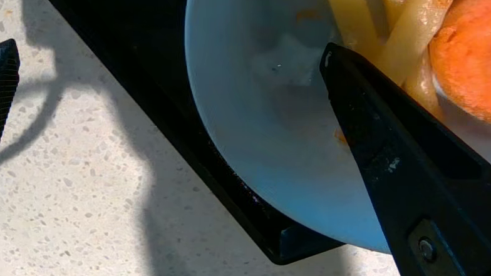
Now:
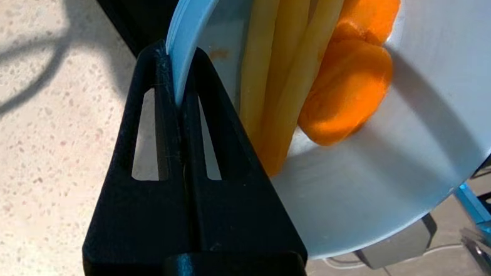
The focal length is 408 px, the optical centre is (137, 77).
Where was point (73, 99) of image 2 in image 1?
[95, 169]
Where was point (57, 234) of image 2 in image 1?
out of view
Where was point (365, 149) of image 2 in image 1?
hidden
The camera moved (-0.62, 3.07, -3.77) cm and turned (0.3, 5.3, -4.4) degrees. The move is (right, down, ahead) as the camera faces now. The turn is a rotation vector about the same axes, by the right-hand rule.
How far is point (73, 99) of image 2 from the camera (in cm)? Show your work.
In image 1: (95, 169)
Lens distortion: small
Corrected for the turn = (95, 169) rotated by (-0.3, -5.3, 4.4) degrees = (49, 168)
Parallax in y = 168 - 99 = 69 px
Pixels from centre = 168 - 77 = 91 px
Depth = (focal length * move down - pixels from centre * move ahead) / parallax = (408 * 3.07 - 91 * (-3.77)) / 69 = (1252.56 - (-343.07)) / 69 = 1595.63 / 69 = 23.1 cm
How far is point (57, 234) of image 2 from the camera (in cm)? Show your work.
In image 1: out of view, so can't triangulate
Depth ≈ 28.3 cm
